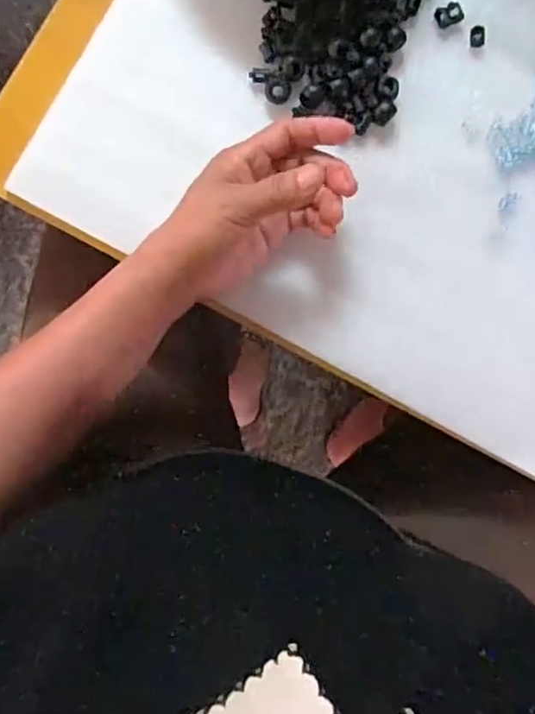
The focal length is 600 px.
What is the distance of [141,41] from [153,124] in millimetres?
60

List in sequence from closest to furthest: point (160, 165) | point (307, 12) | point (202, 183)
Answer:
point (202, 183) < point (307, 12) < point (160, 165)

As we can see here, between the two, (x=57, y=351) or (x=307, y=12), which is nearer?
(x=57, y=351)

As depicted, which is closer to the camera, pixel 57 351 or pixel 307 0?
pixel 57 351

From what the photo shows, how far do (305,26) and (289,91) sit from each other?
0.049 m

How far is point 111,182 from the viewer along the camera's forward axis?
0.439 metres

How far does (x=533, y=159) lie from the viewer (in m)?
0.408

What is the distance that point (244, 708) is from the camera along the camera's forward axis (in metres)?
0.211

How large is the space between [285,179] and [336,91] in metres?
0.104

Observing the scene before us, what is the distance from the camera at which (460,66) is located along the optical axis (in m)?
0.405

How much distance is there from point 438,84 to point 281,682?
0.368 metres

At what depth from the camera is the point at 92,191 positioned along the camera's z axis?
0.434m

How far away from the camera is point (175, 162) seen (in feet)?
1.493

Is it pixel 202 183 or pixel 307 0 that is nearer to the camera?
pixel 202 183

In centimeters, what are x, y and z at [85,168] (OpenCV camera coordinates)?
(-13.6, -14.1, 42.5)

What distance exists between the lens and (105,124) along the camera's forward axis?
0.420 metres

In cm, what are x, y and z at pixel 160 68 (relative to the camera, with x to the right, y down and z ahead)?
(-8.0, -21.6, 41.9)

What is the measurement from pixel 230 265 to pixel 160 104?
15.4 cm

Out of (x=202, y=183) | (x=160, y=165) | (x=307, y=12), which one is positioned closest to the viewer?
(x=202, y=183)

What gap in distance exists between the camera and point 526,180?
16.16 inches

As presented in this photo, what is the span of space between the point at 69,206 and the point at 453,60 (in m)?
0.297

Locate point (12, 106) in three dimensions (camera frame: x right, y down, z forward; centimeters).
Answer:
(-18.1, -17.8, 39.7)

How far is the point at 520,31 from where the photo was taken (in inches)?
15.96
